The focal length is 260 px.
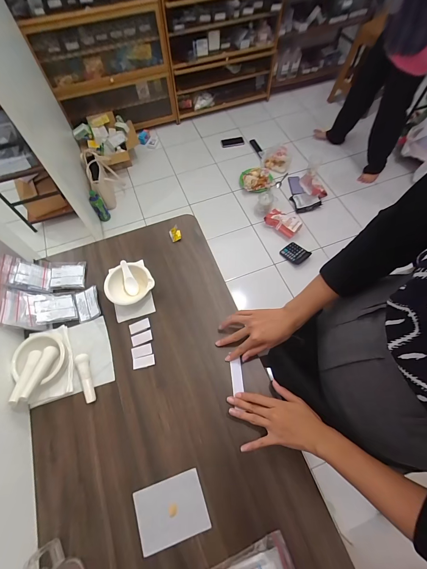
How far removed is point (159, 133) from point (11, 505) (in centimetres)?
219.4

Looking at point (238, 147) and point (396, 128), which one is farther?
point (238, 147)

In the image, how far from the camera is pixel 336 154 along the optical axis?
1890mm

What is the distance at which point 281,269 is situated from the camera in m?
1.491

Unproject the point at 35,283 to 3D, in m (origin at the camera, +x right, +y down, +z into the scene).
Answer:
(-0.397, -0.002, 0.578)

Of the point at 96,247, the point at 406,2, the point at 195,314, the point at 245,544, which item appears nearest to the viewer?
the point at 245,544

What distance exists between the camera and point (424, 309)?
0.866 feet

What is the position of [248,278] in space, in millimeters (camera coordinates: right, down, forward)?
(204, -36, 1510)

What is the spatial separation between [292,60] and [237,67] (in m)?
0.561

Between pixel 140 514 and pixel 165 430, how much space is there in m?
0.125

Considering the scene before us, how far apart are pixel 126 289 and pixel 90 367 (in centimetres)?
17.6

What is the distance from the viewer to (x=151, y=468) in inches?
17.77

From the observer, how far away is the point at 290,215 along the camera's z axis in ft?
5.456

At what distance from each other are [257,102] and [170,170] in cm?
111.6

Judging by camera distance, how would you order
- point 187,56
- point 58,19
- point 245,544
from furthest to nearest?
point 187,56, point 58,19, point 245,544

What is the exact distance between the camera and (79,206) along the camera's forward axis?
142.5 cm

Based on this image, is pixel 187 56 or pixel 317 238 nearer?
pixel 317 238

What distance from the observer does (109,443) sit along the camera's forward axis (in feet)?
1.538

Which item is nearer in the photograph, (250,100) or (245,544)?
(245,544)

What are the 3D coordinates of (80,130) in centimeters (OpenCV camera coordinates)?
(-85.6, -99.3, 166.7)

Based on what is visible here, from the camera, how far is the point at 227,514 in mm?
422

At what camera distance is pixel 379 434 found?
0.384 m

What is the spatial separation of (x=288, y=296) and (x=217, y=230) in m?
0.583
